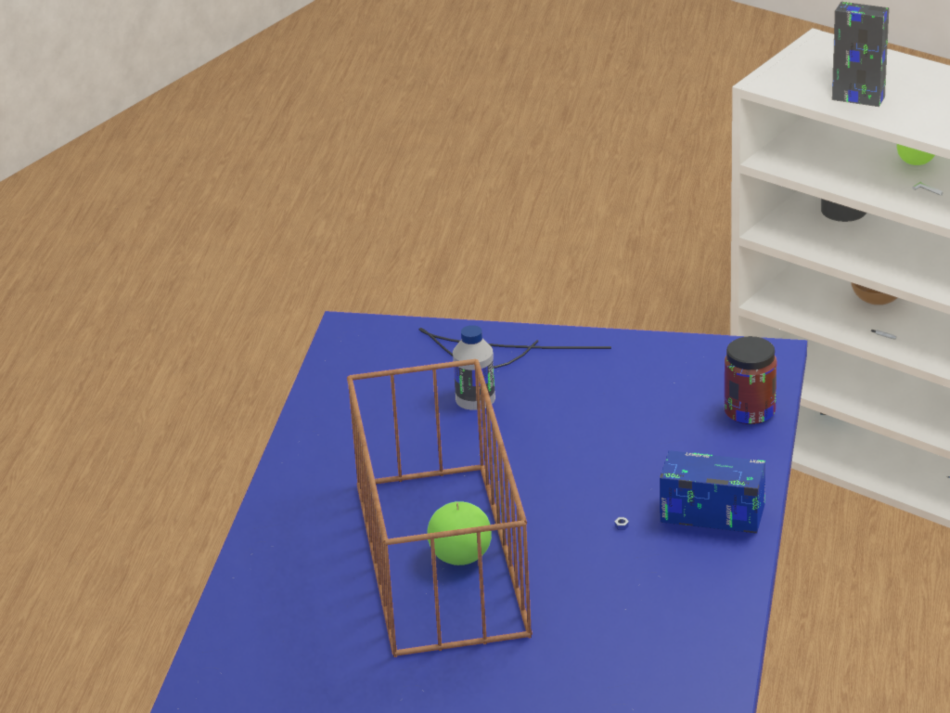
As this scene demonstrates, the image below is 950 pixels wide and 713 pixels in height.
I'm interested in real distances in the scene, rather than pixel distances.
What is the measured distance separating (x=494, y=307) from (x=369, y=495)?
7.771 feet

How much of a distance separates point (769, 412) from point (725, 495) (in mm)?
260

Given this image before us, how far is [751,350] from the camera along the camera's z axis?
138.15 inches

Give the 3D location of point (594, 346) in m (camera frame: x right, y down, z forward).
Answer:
(0.175, -0.014, 3.724)

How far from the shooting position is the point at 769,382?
11.520 feet

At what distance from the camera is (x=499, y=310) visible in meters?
5.585

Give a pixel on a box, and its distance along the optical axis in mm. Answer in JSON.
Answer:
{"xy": [712, 491], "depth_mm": 3319}

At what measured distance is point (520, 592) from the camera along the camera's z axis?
3.202 m

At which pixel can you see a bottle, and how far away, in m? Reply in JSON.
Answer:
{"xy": [467, 373], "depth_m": 3.577}

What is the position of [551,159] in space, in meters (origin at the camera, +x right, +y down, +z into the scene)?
(0.186, -0.478, 6.144)

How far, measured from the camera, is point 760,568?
3277 millimetres

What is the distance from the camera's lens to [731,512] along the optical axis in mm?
3329

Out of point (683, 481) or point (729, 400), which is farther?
point (729, 400)

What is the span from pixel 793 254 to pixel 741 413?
129.3 centimetres

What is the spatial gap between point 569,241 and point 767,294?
3.076ft

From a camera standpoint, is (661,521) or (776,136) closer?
(661,521)

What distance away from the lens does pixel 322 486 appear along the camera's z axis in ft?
11.396

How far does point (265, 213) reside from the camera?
5.990 m

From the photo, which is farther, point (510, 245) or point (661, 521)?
point (510, 245)
